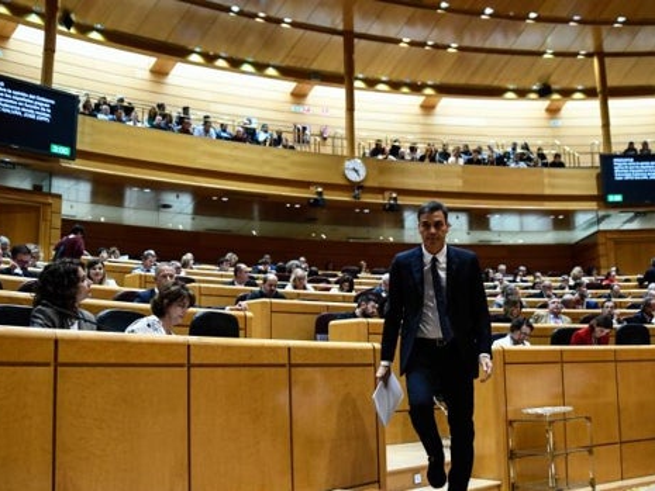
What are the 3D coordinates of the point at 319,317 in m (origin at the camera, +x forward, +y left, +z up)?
(6.67, 0.08, -0.64)

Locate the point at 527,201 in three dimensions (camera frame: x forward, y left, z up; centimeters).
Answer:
(1700, -453, 99)

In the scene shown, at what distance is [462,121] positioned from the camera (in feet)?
65.6

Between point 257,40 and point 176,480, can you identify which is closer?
point 176,480

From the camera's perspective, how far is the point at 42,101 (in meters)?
11.8

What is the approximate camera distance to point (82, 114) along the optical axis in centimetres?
1305

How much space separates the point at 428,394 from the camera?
2940 mm

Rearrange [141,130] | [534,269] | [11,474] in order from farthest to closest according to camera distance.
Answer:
[534,269] > [141,130] > [11,474]

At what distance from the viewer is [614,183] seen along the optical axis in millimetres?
16694

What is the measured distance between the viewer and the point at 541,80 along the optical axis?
18849 mm

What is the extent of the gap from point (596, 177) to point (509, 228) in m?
2.55

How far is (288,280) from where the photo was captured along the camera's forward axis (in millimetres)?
11796

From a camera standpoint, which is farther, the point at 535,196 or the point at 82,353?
the point at 535,196

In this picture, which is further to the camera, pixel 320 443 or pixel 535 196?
pixel 535 196

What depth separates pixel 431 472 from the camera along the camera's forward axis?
2965 mm

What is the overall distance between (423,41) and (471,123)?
3.98m

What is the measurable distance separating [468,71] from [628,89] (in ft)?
14.2

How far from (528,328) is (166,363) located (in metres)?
3.54

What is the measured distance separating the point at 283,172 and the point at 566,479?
1099 cm

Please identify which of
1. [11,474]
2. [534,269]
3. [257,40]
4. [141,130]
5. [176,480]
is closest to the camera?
[11,474]

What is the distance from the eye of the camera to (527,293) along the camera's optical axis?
1157cm

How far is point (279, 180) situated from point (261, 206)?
1.09m

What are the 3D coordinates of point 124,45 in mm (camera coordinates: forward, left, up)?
(15480, 4183, 4124)
